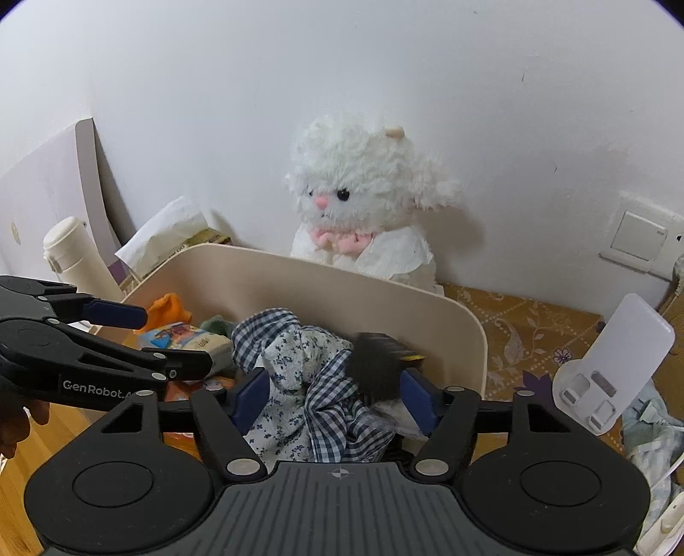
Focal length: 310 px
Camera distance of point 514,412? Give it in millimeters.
76 mm

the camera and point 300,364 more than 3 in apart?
yes

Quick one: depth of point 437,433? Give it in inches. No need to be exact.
3 in

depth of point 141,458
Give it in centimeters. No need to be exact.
5 cm

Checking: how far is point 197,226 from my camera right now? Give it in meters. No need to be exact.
0.41 m

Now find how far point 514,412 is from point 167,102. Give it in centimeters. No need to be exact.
49 cm

